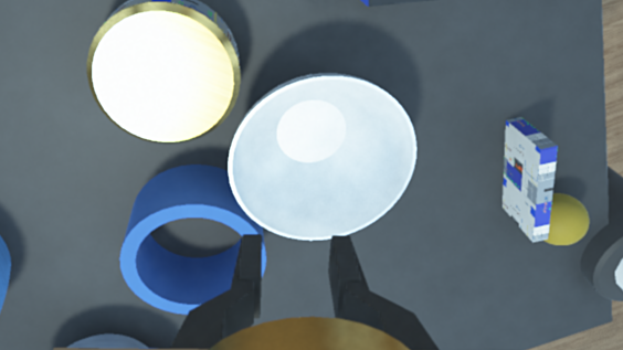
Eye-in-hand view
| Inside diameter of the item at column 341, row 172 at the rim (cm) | 11 |
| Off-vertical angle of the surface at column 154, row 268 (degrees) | 0 |
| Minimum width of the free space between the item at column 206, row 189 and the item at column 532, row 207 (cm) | 19 |
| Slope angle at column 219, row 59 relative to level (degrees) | 0 |
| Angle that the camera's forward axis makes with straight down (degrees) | 34 |
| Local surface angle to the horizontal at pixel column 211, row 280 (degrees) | 90 |
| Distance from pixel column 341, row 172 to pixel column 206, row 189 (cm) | 10 |
